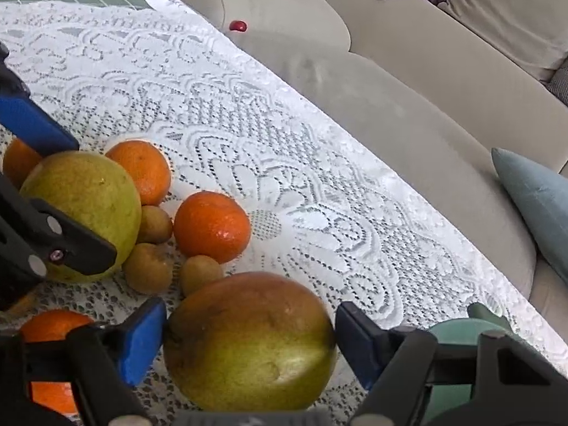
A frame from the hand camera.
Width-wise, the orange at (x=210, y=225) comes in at 0.05 metres.
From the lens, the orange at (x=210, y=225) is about 0.23 metres away.
